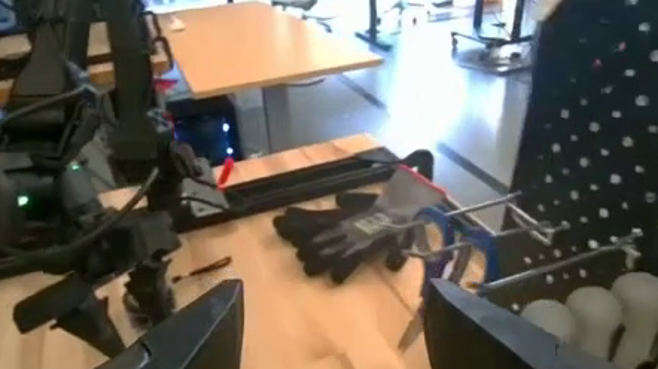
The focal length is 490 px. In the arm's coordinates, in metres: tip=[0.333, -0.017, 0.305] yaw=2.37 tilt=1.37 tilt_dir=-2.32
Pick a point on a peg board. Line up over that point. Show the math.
Peg board: at (651, 145)
Spot straight below the gripper: below the image
Offset right in the image ~ 0.185 m
Offset up in the image ~ 0.174 m
Image right, in the arm's axes = (cos(yaw), sin(yaw)) = (cos(2.37), sin(2.37)) = (-0.717, 0.697)
Image up, in the arm's axes = (-sin(yaw), cos(yaw)) = (-0.697, -0.717)
Move = offset right * image right + offset up * image up = 0.185 * (-0.717, 0.697) + 0.174 * (-0.697, -0.717) = (-0.254, 0.004) m
Target = tip + move = (0.333, -0.017) + (-0.254, 0.004) = (0.079, -0.013) m
Distance to move = sqrt((-0.254)**2 + 0.004**2) = 0.254 m
Lined up already (within 0.02 m)? 0.254 >= 0.02, so no
